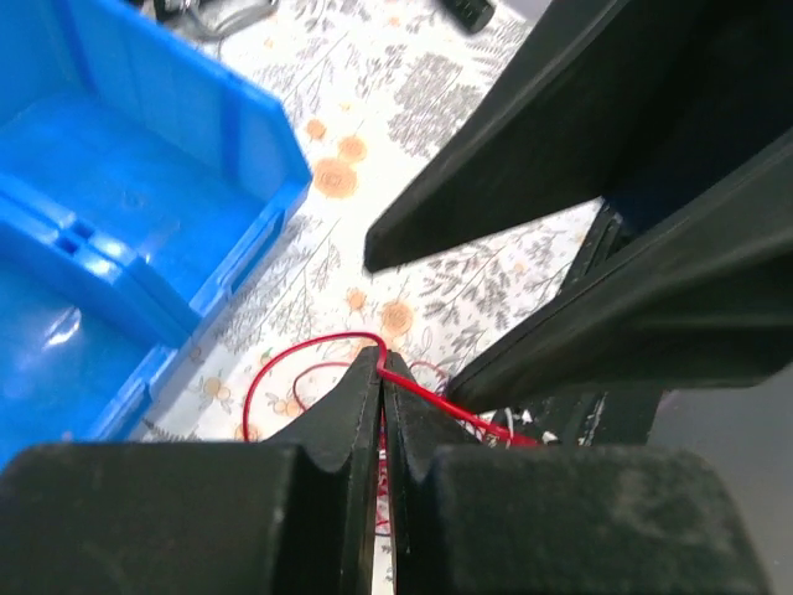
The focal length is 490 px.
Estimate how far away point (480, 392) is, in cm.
9.2
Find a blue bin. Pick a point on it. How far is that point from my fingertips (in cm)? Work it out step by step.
Where the fingertips would meet: pixel (382, 361), depth ≈ 14.9 cm
Blue bin: pixel (155, 174), depth ≈ 39.4 cm
Ahead = object depth − fingertip depth = 39.4 − 14.9 = 24.5 cm
Right of the fingertips ≈ -18.8 cm
Down from the fingertips ≈ -12.2 cm
Total distance = √(ahead² + right² + down²) = √(24.5² + (-18.8)² + (-12.2)²) = 33.2 cm
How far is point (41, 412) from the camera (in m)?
0.32
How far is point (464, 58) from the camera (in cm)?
55.4
